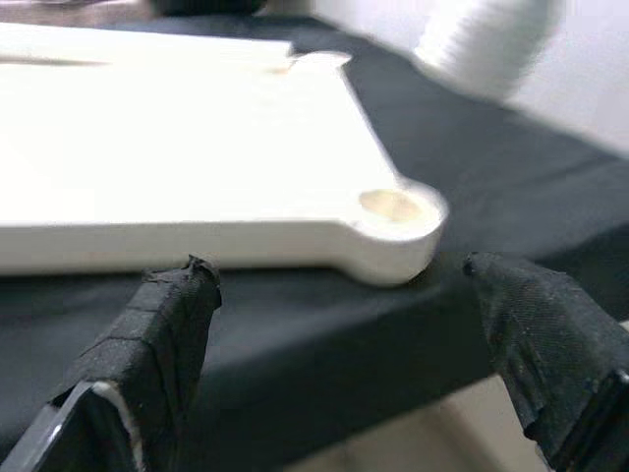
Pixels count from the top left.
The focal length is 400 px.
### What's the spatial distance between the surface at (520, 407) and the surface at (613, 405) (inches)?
Around 0.7 inches, point to point.

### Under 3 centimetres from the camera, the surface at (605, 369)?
no

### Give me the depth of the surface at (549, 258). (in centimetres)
Roughly 27.5 centimetres from the viewpoint.

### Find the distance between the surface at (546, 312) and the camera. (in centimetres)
Looks like 7.3 centimetres.

